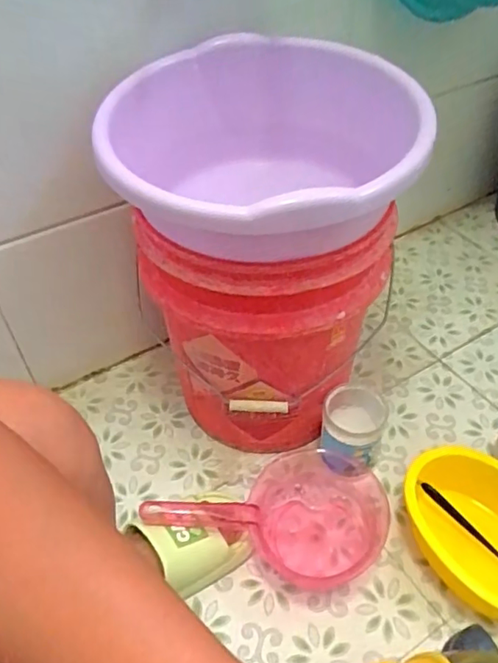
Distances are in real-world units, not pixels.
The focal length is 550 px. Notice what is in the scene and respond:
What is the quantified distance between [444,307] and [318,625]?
24.11 inches

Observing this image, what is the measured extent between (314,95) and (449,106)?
449mm

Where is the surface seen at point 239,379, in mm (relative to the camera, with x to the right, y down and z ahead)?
(-12, 60, 696)

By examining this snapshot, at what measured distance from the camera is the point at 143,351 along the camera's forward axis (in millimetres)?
959

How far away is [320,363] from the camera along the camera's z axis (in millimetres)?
666

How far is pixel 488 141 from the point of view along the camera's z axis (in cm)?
113.2

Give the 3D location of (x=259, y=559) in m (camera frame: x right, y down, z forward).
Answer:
(0.013, 0.292, 0.712)

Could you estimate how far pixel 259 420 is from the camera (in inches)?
30.15

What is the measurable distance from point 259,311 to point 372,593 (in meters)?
0.384

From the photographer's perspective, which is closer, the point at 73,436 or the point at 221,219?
the point at 73,436

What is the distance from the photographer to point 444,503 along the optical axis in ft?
2.382

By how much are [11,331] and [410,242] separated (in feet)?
2.604

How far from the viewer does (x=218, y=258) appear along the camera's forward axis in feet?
1.798

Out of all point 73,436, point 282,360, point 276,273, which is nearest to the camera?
point 73,436

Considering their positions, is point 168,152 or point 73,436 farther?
point 168,152

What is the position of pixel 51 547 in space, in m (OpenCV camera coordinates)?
(-0.081, 0.089, 0.229)

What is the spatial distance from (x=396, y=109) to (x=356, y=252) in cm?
27.9

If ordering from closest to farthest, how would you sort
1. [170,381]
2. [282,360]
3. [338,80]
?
1. [282,360]
2. [338,80]
3. [170,381]

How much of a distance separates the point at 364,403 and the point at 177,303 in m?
0.316

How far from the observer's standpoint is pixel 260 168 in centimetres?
77.3

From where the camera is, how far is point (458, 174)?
1178 mm

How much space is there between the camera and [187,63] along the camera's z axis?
0.646 meters

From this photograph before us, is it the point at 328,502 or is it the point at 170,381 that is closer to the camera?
the point at 328,502
